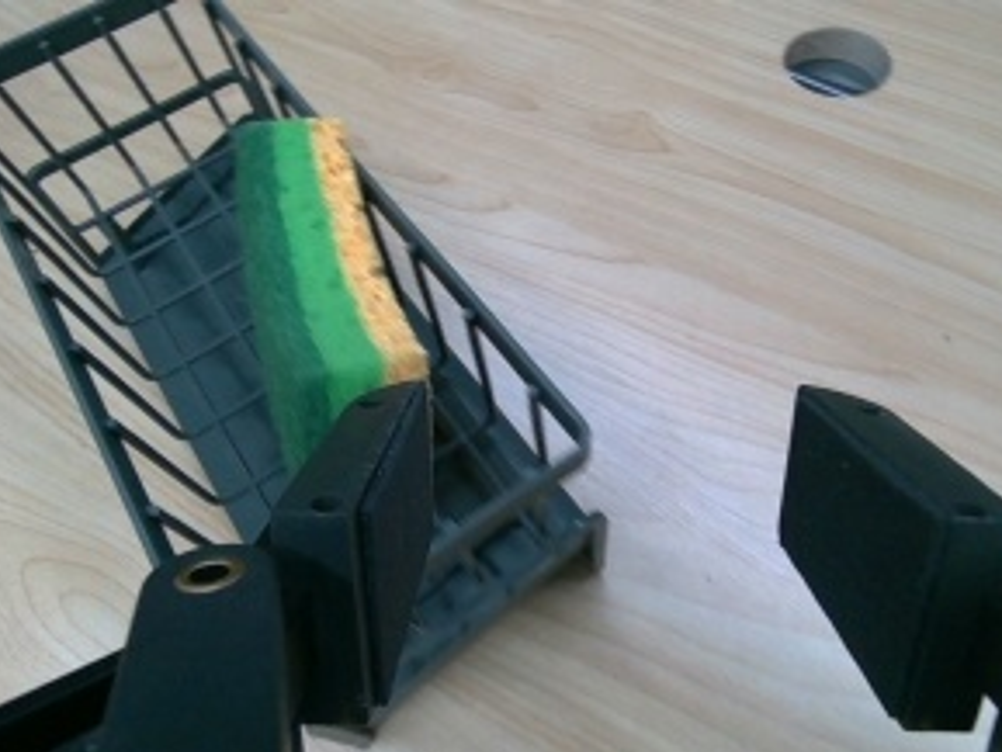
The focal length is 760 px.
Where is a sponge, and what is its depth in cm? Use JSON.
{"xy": [341, 348], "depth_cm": 15.5}
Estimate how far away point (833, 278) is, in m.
0.300
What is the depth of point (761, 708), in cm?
22.9
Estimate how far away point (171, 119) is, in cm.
37.2
